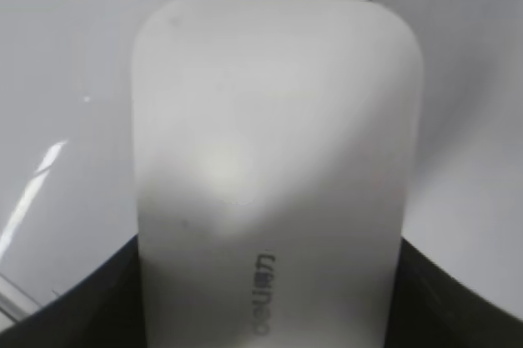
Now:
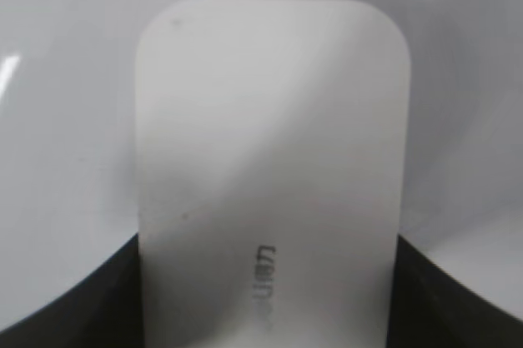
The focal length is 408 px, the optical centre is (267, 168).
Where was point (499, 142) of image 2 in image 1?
[509, 2]
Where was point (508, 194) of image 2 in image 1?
[519, 36]
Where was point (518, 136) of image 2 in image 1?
out of view
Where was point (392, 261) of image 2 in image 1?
on the gripper
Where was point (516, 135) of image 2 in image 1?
out of view
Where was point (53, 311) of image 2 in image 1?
on the gripper
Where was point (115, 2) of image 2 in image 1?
out of view
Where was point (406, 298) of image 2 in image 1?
on the gripper
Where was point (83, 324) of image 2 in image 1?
on the gripper
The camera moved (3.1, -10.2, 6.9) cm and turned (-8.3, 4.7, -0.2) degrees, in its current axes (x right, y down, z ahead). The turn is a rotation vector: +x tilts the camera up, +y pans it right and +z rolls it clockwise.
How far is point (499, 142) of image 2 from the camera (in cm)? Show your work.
In image 1: (509, 2)
Lens distortion: small
With the camera's turn undone = (509, 2) rotated by (8.3, -4.7, 0.2) degrees = (482, -61)
Parallax in y = -61 - 142 = -203 px
Pixels from centre = -61 - 168 = -229 px
Depth = (focal length * move down - pixels from centre * move ahead) / parallax = (408 * (-10.2) - (-229) * 6.9) / (-203) = (-4161.6 - (-1580.1)) / (-203) = -2581.5 / (-203) = 12.7 cm
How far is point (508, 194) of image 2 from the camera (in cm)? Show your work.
In image 1: (519, 36)
Lens distortion: small
With the camera's turn undone = (519, 36) rotated by (8.3, -4.7, 0.2) degrees = (488, -24)
Parallax in y = -24 - 194 = -218 px
Pixels from centre = -24 - 168 = -192 px
Depth = (focal length * move down - pixels from centre * move ahead) / parallax = (408 * (-10.2) - (-192) * 6.9) / (-218) = (-4161.6 - (-1324.8)) / (-218) = -2836.8 / (-218) = 13.0 cm
